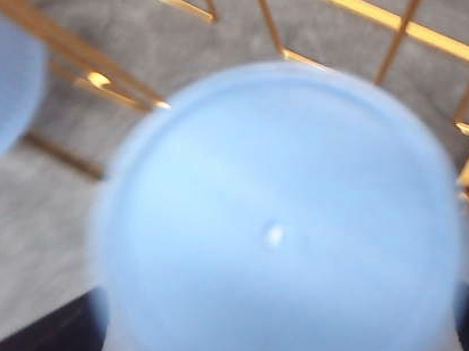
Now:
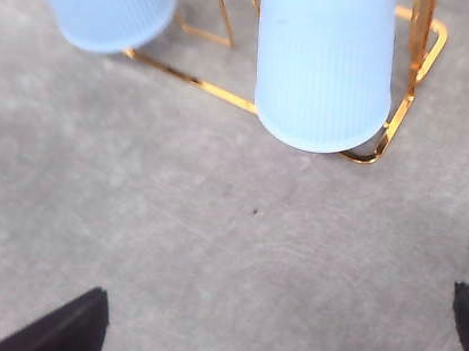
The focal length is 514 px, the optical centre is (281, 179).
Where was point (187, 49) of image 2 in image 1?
[88, 115]
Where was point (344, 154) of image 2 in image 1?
hidden
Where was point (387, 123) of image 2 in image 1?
hidden
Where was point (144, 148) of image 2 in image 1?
[36, 299]
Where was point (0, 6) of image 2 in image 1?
out of view
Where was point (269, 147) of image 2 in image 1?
hidden
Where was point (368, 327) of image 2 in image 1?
out of view
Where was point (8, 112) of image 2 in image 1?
out of view
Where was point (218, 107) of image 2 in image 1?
hidden
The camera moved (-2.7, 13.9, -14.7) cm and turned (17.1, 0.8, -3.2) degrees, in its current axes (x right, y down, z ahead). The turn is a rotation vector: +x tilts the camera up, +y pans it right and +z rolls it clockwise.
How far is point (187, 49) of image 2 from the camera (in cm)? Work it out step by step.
Match in image 1: (88, 115)
Lens distortion: small
Corrected for the turn = (88, 115) rotated by (-17.1, -0.8, 3.2) degrees = (78, 259)
Parallax in y = 259 - 49 = 210 px
Pixels from centre = 259 - 179 = 80 px
Depth = (focal length * move down - pixels from centre * move ahead) / parallax = (514 * 13.9 - 80 * (-14.7)) / 210 = (7144.6 - (-1176)) / 210 = 8320.6 / 210 = 39.6 cm
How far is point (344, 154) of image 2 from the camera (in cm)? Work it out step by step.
Match in image 1: hidden, so can't triangulate
Estimated depth: about 34.2 cm
